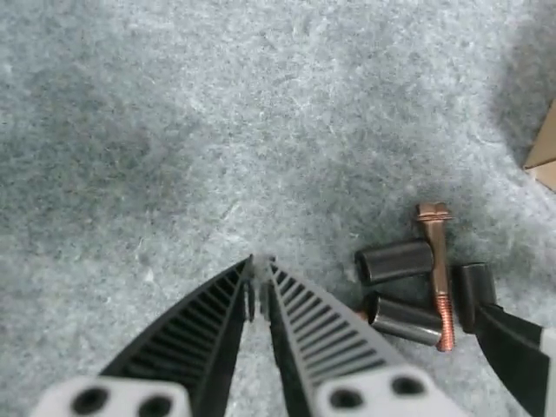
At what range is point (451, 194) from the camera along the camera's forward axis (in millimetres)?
213

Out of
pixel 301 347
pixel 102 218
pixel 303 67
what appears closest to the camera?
pixel 301 347

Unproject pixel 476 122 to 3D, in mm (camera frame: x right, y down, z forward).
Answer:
(112, -49, 223)

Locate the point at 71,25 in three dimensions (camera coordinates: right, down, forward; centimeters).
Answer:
(-10.4, -9.1, 19.7)

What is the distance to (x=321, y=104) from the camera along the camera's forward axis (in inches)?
8.28

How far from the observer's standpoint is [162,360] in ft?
0.284

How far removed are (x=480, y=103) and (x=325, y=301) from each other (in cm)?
17.9

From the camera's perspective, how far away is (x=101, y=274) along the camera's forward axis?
0.178 metres

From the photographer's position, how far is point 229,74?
0.673 ft

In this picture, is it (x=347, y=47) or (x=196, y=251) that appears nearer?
(x=196, y=251)

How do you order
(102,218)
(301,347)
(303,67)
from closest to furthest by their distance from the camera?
(301,347), (102,218), (303,67)

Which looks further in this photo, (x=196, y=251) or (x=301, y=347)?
(x=196, y=251)

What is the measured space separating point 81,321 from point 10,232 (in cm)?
5.1

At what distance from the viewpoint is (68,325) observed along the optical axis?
172 millimetres

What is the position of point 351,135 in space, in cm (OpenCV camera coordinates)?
(3.9, -3.9, 21.0)

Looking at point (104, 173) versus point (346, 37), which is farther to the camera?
point (346, 37)

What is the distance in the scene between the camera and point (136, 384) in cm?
7.4

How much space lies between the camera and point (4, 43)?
0.190 meters

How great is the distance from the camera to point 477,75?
0.752 ft

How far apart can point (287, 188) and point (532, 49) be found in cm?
17.9

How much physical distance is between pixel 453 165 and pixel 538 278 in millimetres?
75

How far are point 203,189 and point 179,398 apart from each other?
13.0 cm

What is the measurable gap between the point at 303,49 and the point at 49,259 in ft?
0.539
